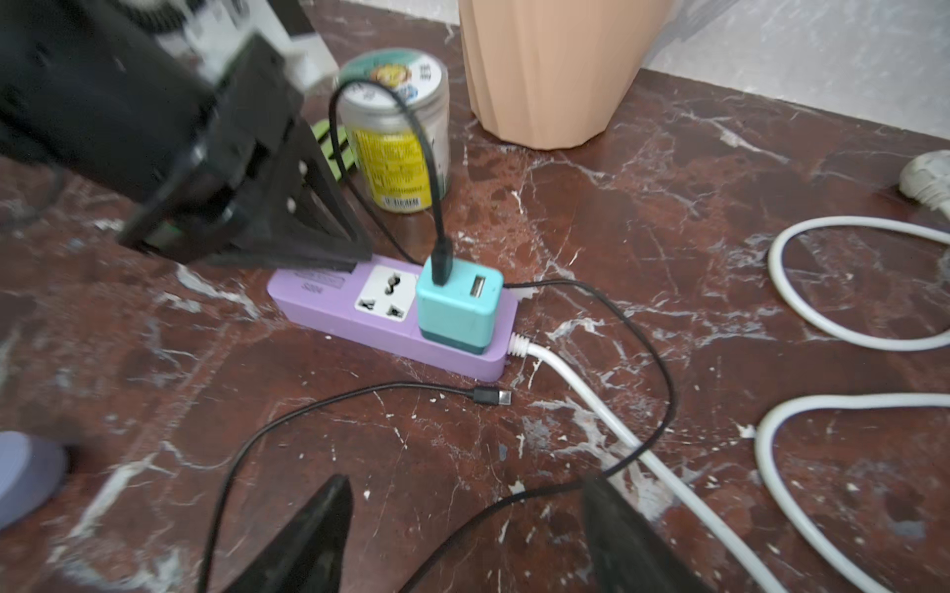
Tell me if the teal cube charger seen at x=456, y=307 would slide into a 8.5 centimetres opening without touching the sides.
yes
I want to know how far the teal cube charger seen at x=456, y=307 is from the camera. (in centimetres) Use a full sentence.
The range from the camera to the teal cube charger seen at x=456, y=307 is 15.7 centimetres.
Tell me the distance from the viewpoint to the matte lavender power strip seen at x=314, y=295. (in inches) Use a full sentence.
In this image, the depth of the matte lavender power strip seen at x=314, y=295 is roughly 8.4 inches.
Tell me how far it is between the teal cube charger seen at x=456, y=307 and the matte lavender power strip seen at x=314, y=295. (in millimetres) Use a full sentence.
The Euclidean distance from the teal cube charger seen at x=456, y=307 to the matte lavender power strip seen at x=314, y=295 measures 107 millimetres.
